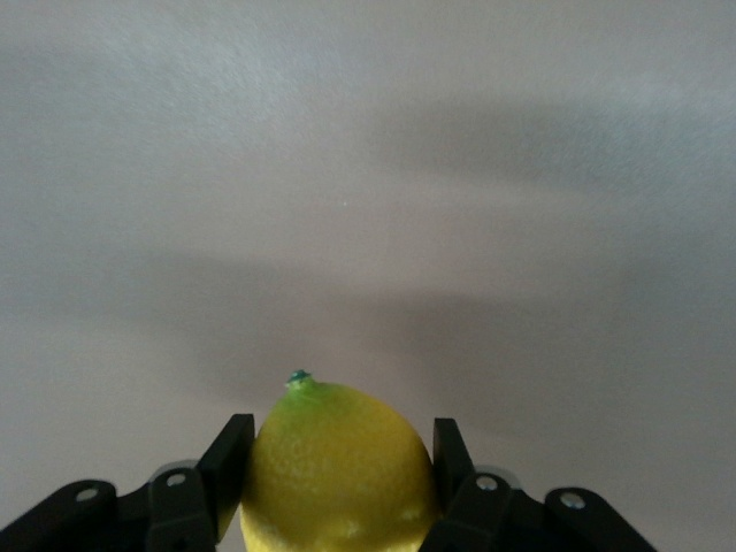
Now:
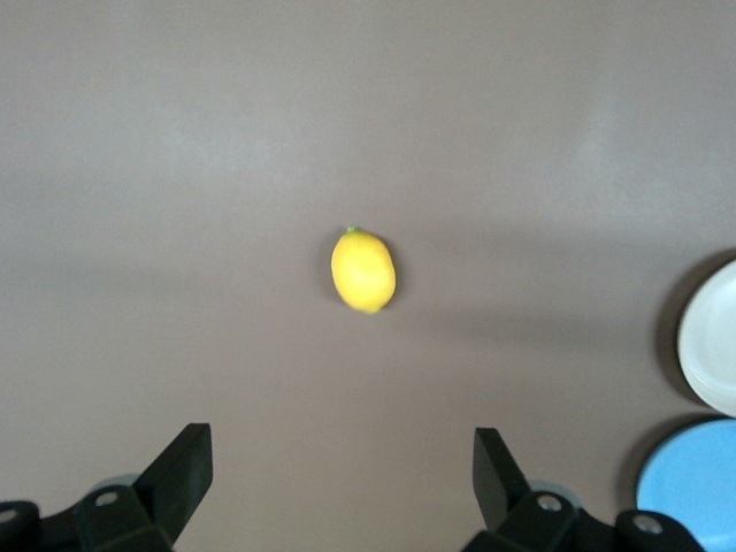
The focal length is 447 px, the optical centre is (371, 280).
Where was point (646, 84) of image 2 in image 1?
out of view
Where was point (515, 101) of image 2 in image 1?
out of view
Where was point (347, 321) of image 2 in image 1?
hidden
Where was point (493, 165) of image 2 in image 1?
[588, 139]
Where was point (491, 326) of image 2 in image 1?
[548, 444]
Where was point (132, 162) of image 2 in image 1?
out of view
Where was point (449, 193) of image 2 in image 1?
[484, 200]
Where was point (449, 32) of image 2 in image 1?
out of view
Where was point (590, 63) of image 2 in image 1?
out of view
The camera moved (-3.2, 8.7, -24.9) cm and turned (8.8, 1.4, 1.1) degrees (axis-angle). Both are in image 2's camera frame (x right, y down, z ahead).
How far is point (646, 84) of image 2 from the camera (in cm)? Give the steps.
Match in image 1: out of view, so can't triangulate
Depth by eye ≈ 45.2 cm
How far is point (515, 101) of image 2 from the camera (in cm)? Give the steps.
Match in image 1: out of view, so can't triangulate
Depth by eye ≈ 45.8 cm
